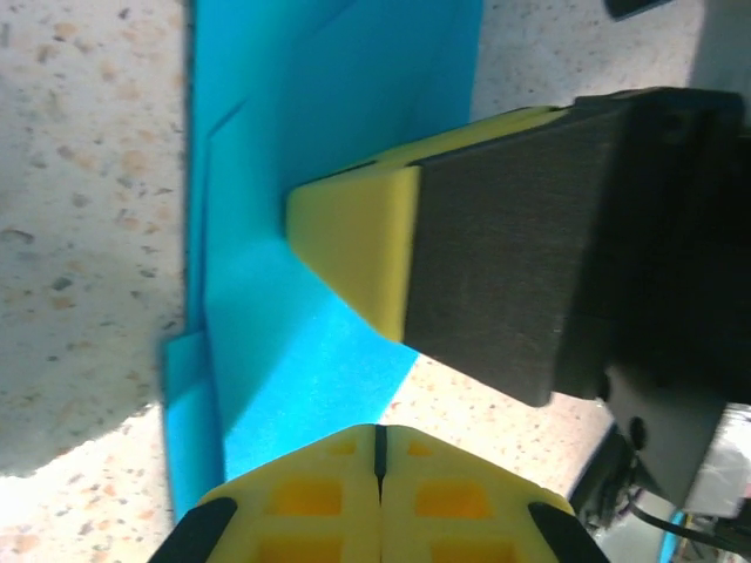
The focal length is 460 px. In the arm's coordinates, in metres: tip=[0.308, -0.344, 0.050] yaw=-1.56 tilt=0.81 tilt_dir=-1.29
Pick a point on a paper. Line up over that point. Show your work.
Paper: pixel (295, 141)
Going straight down, the gripper lands at: (277, 382)
Error right in the picture: about 0.008 m
Error up in the picture: about 0.060 m
Picture right, in the arm's axes = (cos(yaw), sin(yaw)) = (cos(-1.56), sin(-1.56)) = (0.011, -1.000)
Picture up, in the arm's axes = (-sin(yaw), cos(yaw)) = (1.000, 0.011)
Move = error right * picture right + error up * picture up = 0.008 * (0.011, -1.000) + 0.060 * (1.000, 0.011) = (0.060, -0.007) m
Goal = tip + move = (0.308, -0.344) + (0.060, -0.007) = (0.368, -0.351) m
Distance to move = sqrt(0.060^2 + (-0.007)^2) = 0.060 m
Lined up to begin with (within 0.02 m)? 0.060 >= 0.02, so no
